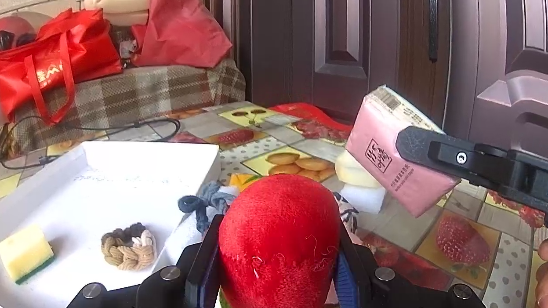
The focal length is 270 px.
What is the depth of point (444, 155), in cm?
11.1
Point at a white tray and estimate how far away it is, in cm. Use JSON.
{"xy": [107, 185], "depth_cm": 32.3}
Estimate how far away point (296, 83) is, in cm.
95.5
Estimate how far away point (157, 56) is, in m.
0.691
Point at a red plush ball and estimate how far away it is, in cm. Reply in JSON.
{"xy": [280, 231], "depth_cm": 8.6}
